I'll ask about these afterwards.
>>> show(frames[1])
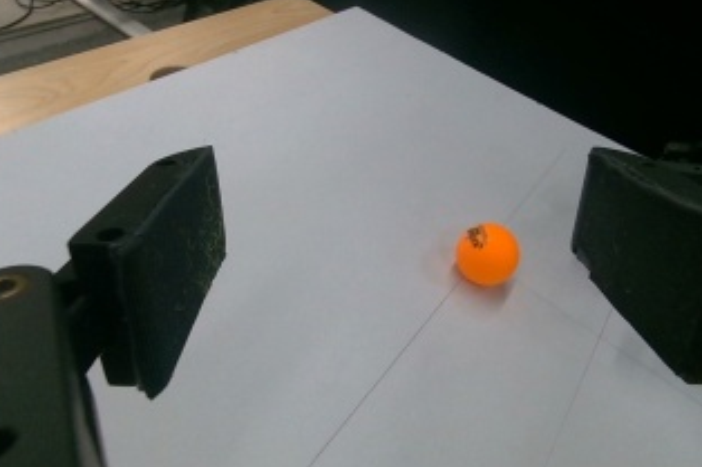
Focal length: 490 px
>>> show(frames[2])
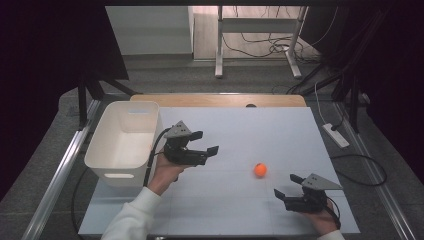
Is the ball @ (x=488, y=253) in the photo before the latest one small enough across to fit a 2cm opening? no
